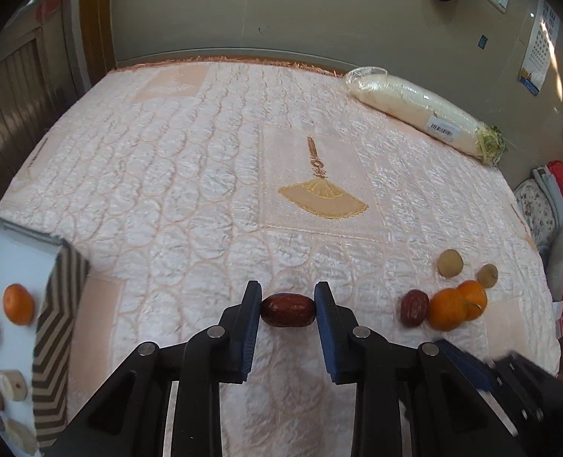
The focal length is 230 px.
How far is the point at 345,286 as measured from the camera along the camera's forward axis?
0.492ft

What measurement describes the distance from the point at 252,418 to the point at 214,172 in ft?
0.60

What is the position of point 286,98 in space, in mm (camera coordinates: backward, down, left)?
(-281, -177, -6)

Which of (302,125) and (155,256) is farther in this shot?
(302,125)

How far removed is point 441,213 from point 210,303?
235 millimetres

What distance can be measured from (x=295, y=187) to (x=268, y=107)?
13.6 centimetres

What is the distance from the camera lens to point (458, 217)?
0.21 metres

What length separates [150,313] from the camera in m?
0.12

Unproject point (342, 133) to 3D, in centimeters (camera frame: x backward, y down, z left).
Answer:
(-25.1, -11.3, -7.1)

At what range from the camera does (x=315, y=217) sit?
0.581 feet

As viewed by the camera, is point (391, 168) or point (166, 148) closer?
point (166, 148)

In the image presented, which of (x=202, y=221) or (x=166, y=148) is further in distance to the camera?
(x=166, y=148)

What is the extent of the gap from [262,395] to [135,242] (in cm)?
13.1

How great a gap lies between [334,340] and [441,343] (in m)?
0.11

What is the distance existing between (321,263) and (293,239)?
26 mm

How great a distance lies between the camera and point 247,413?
0.321 feet

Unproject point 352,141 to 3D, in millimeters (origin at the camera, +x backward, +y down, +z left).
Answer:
(-245, -100, -81)

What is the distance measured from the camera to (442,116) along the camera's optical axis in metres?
0.26

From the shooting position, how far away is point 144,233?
14.8 cm

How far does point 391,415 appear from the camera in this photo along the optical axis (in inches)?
1.57

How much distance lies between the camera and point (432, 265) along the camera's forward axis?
0.556ft

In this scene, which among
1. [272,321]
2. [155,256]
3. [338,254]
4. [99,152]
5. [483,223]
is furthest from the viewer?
[483,223]

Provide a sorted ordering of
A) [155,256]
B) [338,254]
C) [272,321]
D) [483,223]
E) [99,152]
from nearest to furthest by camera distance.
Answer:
[272,321] < [155,256] < [338,254] < [99,152] < [483,223]
